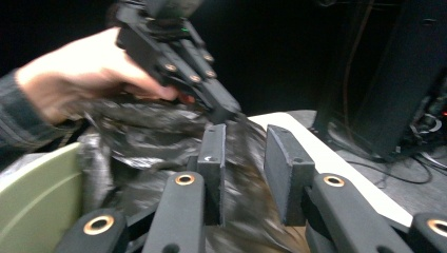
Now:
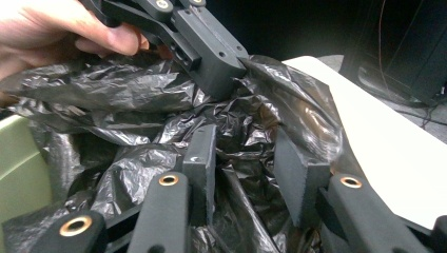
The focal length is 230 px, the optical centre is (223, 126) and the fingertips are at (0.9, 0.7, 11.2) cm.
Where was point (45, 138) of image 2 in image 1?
[87, 163]
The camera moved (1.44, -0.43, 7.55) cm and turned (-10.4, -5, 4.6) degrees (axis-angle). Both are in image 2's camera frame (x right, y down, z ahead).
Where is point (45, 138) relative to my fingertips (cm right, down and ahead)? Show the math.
Same point in image 1: (87, 163)
Lens distortion: small
Without the rotation = (87, 163) rotated by (10.4, 5, -4.6) degrees = (116, 130)
Parallax in x = 116 − 45 = 71 px
Pixels from centre = 116 − 223 = -107 px
Depth = (focal length × move right − pixels from centre × move ahead) / parallax = (230 × 1.44 − (-107) × 7.55) / 71 = (331.2 − (-807.85)) / 71 = 1139.05 / 71 = 16.0 cm
Right of the camera ≈ -12.5 cm
Down from the camera ≈ 0.9 cm
Offset = (right, down, depth) − fingertips = (-12.5, 0.9, 16.0) − (0.9, 0.7, 11.2) = (-13.4, 0.2, 4.8) cm
Between the fingers? no
